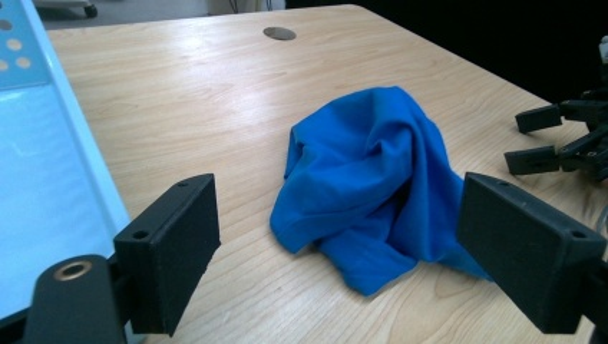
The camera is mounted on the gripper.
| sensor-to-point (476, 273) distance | 19.9 cm |
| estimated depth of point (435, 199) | 18.9 cm |
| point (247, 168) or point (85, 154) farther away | point (247, 168) |
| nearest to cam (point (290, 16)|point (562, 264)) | point (562, 264) |
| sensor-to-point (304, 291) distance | 18.8 cm |
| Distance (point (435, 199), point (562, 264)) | 12.8 cm |
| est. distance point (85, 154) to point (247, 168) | 13.1 cm |
